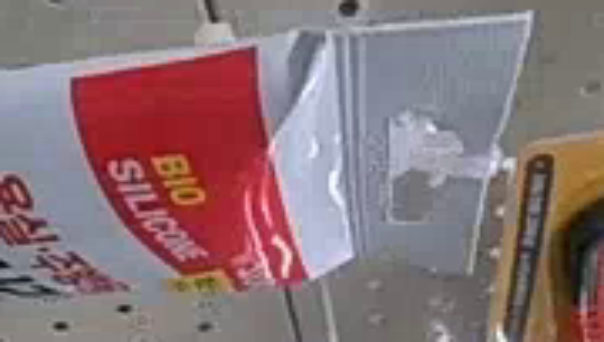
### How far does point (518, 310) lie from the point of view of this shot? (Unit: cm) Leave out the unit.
23.3

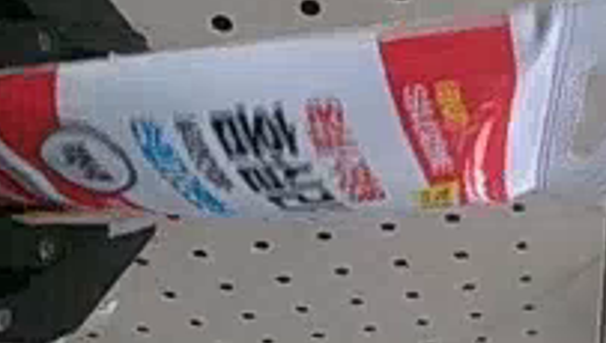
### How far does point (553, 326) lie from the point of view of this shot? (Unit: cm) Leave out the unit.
34.5

